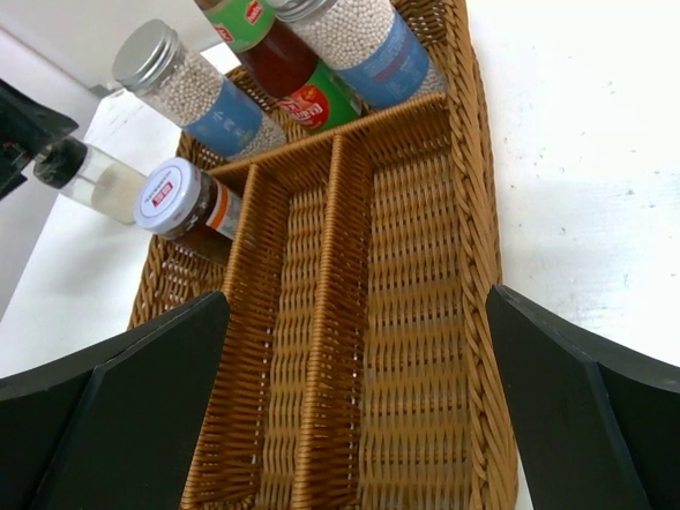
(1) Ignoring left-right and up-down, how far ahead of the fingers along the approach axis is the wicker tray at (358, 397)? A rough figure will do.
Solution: Something like 3 cm.
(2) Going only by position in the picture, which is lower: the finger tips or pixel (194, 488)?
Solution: In the picture, pixel (194, 488) appears lower than the finger tips.
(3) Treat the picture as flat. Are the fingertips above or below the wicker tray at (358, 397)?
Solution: In the picture, the fingertips are above the wicker tray at (358, 397).
